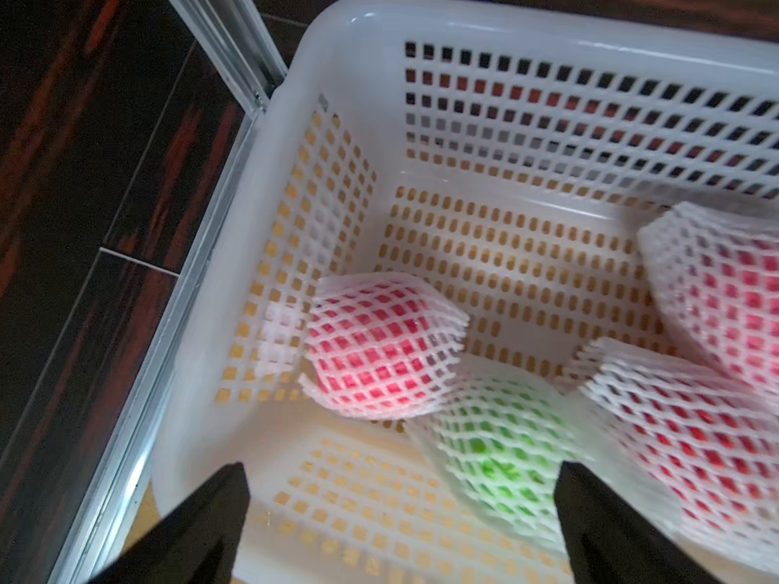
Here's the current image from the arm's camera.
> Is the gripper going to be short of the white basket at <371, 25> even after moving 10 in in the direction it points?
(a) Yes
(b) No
(b) No
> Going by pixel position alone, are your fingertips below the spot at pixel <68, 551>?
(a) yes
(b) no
(b) no
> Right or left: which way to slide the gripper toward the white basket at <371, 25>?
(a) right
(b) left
(b) left
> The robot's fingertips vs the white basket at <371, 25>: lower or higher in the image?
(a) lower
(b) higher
(a) lower
